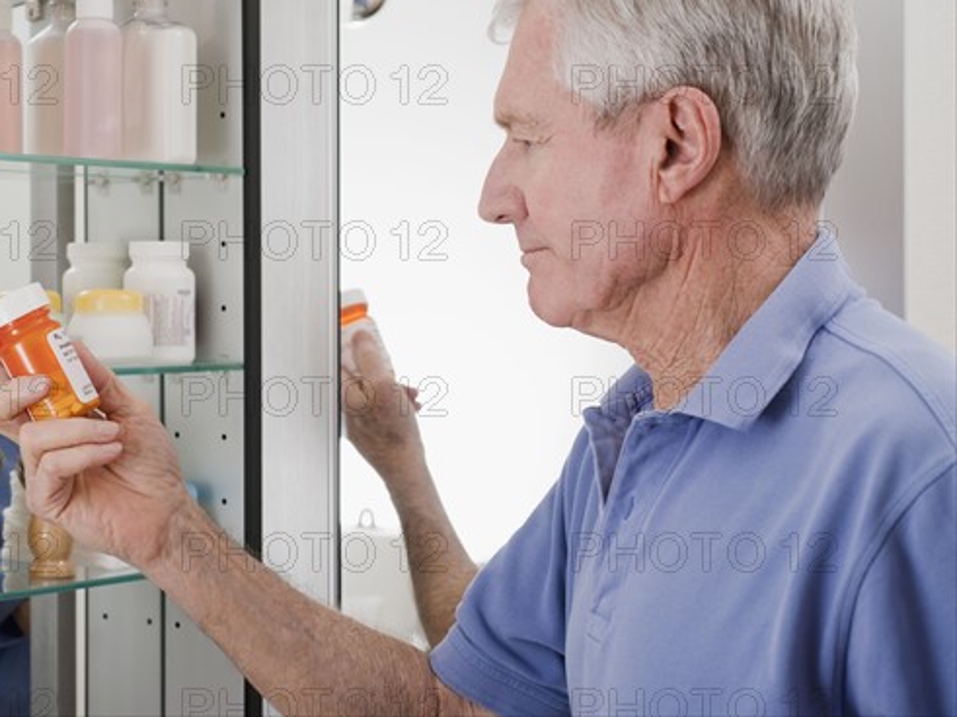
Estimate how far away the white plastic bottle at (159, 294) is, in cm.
136.7
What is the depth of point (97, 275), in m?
1.405
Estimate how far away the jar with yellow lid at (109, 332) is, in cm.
134.3
